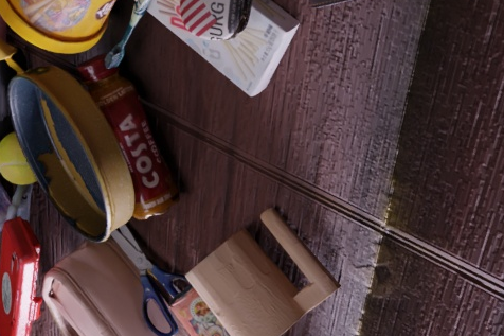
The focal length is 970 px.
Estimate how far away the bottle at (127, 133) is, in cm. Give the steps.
Edge pixels: (100, 54), (160, 214)
Physical size across the view: about 17.9 cm
Apparent size = sqrt((160 - 100)^2 + (214 - 54)^2) = 171 px
Distance from the camera = focal length * physical size / apparent size = 970 * 17.9 / 171 = 101.5 cm
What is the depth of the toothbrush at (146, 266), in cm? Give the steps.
Edge pixels: (113, 232), (181, 294)
Physical size across the view: about 10.8 cm
Apparent size = sqrt((181 - 113)^2 + (294 - 232)^2) = 92 px
Distance from the camera = focal length * physical size / apparent size = 970 * 10.8 / 92 = 113.9 cm
